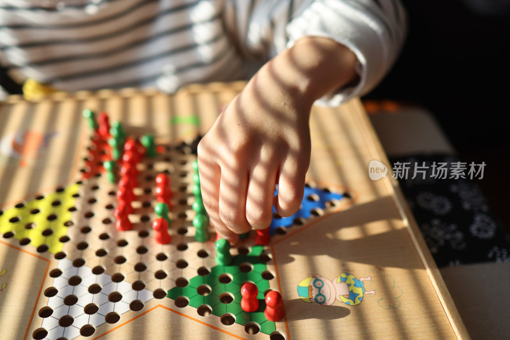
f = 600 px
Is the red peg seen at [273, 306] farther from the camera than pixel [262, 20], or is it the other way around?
pixel [262, 20]
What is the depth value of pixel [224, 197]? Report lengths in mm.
374
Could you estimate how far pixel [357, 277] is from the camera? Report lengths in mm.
403
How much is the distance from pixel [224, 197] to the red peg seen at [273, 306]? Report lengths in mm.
74
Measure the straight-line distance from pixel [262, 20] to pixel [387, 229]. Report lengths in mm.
236
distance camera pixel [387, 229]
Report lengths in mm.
437
